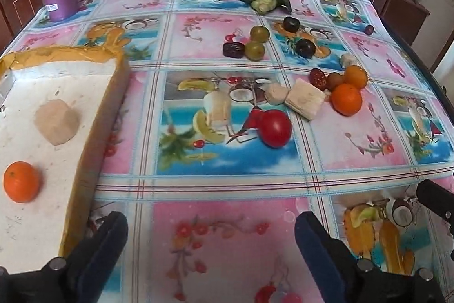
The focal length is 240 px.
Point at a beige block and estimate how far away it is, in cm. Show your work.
Pixel: (304, 98)
Edges: (290, 89), (319, 108)
Size in pixels = sqrt((319 - 290)^2 + (108 - 89)^2) = 35 px
Physical size ≈ 3.2 cm
Distance = focal length * physical size / size in pixels = 240 * 3.2 / 35 = 21.9 cm
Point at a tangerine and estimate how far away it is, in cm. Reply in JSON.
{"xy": [21, 179], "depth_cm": 14.8}
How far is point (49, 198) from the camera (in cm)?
16.7
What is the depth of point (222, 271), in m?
0.150
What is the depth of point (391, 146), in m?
0.216
